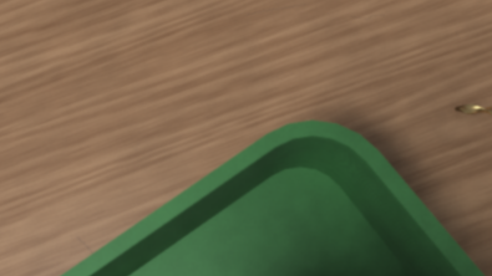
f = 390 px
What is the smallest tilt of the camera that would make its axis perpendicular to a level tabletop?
18 deg
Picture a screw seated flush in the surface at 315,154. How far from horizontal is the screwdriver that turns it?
0 deg
